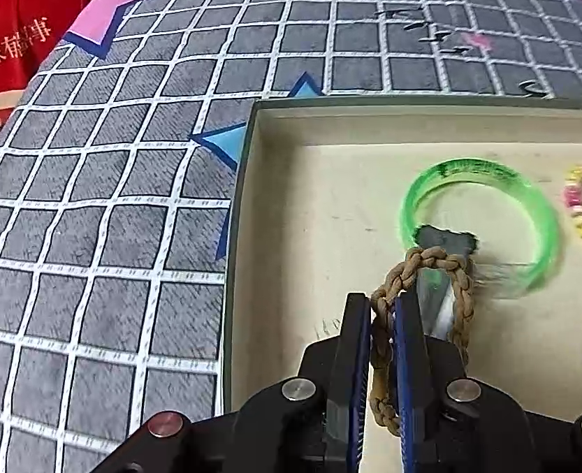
foreground pick, point [119, 128] vs point [350, 252]:
point [350, 252]
point [165, 107] distance from point [229, 37] (cm):
8.4
distance point [350, 252] to point [296, 323] (cm):
4.3
point [165, 107] depth estimate (cm):
27.3
point [209, 342] or point [372, 53] farther away:
point [372, 53]
